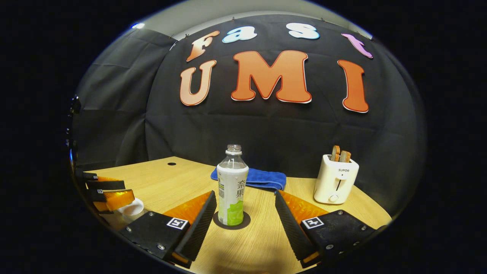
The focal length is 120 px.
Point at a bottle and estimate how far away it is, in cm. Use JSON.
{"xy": [232, 168], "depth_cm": 18.1}
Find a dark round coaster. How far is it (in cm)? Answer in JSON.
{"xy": [245, 222], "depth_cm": 21.2}
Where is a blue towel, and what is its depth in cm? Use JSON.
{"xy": [261, 179], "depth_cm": 39.2}
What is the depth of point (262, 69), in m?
0.431
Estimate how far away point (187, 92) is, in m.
0.596
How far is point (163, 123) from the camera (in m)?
0.683
